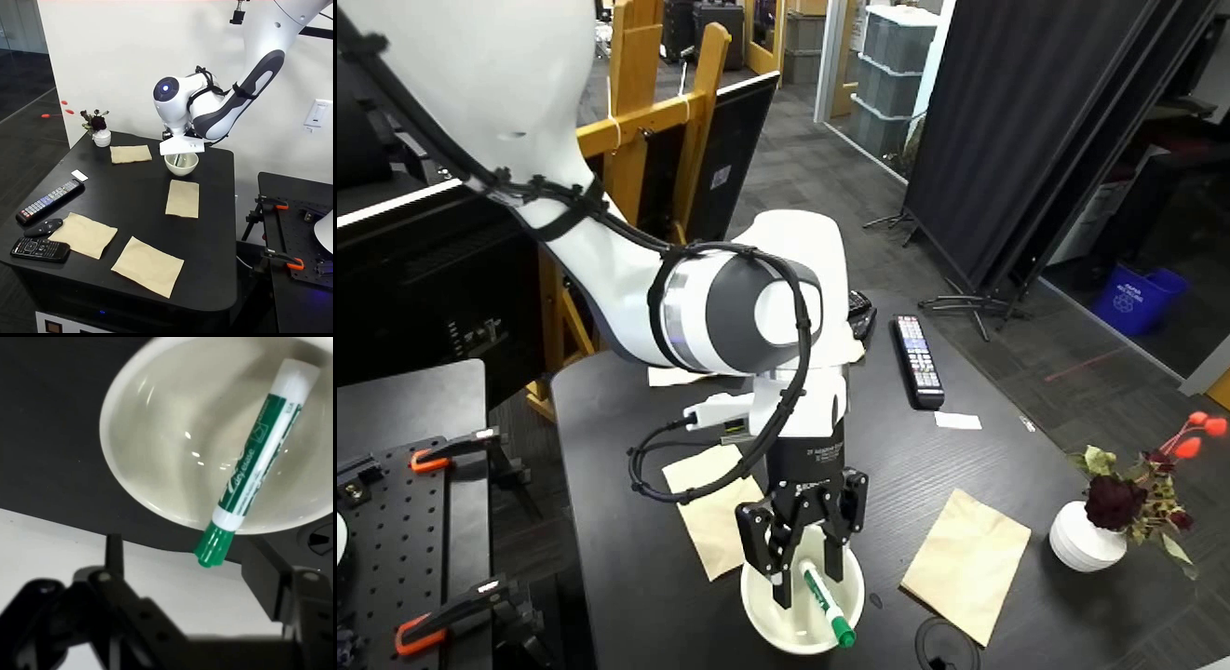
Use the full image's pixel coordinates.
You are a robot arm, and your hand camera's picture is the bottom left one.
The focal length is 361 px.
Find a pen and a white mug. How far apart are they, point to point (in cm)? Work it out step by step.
Pen: pixel (254, 458), depth ≈ 18.1 cm
White mug: pixel (163, 445), depth ≈ 21.2 cm
Gap across the image ≈ 4.4 cm
Depth gap = 21.2 - 18.1 = 3.1 cm
Straight-line distance = sqrt(gap across the image^2 + depth gap^2) = sqrt(4.4^2 + 3.1^2) = 5.4 cm
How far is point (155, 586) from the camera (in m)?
0.467
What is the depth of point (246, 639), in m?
0.096
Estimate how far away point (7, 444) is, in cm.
29.9
